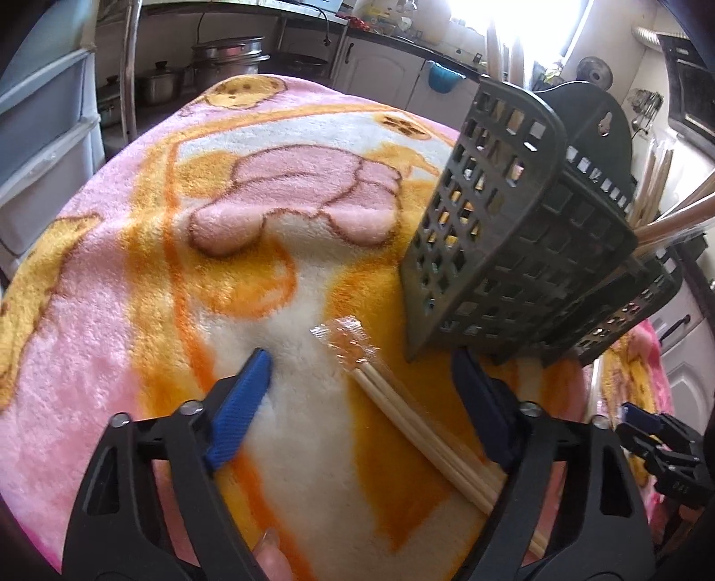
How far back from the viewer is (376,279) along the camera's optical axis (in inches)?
6.17

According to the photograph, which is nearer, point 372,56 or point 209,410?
point 209,410

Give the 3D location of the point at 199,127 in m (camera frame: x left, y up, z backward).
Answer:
(0.168, 0.169, -0.223)

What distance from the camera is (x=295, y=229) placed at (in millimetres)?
150

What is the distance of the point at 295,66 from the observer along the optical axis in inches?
35.16

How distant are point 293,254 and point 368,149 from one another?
17.7 centimetres

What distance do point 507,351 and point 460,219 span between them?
82mm

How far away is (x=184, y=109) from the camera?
249 millimetres

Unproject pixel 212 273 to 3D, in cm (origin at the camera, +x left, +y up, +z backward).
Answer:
(7.5, 0.6, -12.9)

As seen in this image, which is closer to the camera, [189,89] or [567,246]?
[567,246]

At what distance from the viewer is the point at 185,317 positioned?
0.365 ft

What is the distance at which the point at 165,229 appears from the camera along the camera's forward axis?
124 millimetres

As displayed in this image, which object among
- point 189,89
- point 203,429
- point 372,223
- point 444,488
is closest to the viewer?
point 203,429

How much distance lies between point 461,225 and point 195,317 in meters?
0.124

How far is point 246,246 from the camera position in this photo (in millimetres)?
140

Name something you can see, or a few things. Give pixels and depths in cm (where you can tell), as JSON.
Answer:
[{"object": "grey holder", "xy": [514, 233], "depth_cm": 7.2}, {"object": "pink blanket", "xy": [111, 313]}]

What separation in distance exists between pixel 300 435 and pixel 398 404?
0.044 metres

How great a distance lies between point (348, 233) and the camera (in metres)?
0.161
